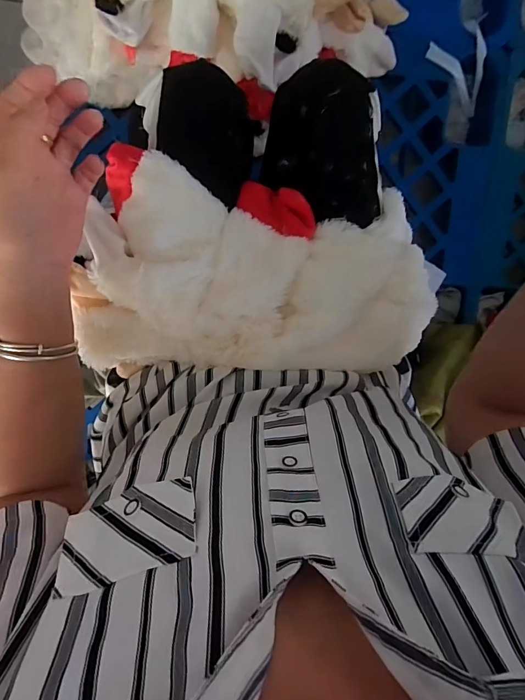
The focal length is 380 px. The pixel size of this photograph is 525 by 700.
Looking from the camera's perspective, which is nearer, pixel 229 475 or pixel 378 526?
pixel 378 526

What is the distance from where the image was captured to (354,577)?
204 mm

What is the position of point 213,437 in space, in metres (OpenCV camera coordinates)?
(-0.037, 0.067, 0.288)

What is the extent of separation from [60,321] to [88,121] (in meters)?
0.163

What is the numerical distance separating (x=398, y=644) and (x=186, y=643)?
0.311 feet

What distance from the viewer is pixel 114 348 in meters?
0.396

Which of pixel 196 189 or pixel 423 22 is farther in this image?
pixel 423 22

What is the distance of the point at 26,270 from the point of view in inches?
11.19

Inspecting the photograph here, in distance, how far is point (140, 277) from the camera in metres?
0.352

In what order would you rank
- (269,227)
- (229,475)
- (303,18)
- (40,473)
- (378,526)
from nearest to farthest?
(378,526)
(229,475)
(40,473)
(269,227)
(303,18)

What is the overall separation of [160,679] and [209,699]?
3.0 cm

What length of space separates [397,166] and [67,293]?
2.769 feet

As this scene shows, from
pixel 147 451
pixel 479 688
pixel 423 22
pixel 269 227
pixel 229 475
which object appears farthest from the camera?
pixel 423 22

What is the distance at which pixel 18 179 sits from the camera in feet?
0.849

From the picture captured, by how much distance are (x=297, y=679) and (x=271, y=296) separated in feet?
1.006

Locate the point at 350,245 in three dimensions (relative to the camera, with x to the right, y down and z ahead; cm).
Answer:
(9.3, -11.0, 40.1)

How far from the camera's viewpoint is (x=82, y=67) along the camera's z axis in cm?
67.6

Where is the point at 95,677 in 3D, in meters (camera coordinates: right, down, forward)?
(-0.079, 0.154, 0.178)

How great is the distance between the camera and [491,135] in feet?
3.079

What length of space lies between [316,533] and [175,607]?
0.280ft

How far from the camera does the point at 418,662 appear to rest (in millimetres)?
159

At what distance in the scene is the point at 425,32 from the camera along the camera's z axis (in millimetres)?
849

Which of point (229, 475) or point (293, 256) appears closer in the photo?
point (229, 475)
